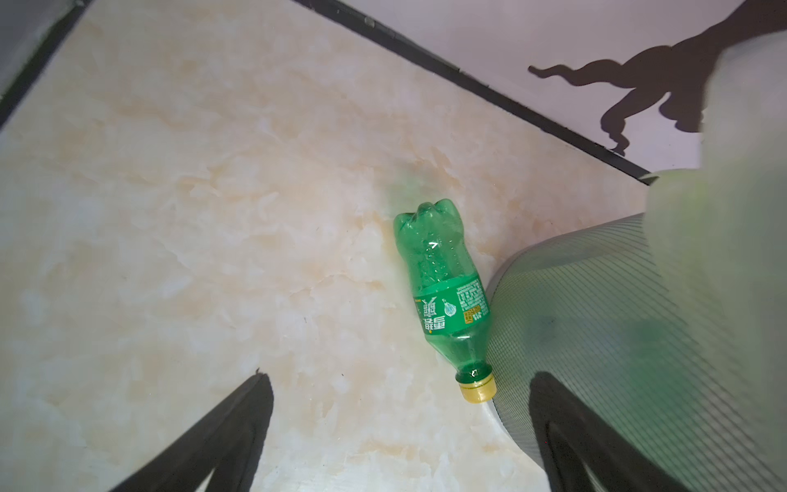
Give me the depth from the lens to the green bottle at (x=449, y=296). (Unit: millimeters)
Around 220 mm.

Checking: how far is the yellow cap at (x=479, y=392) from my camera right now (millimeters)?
Around 228 mm.

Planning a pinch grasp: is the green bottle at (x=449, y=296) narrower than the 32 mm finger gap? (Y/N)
N.

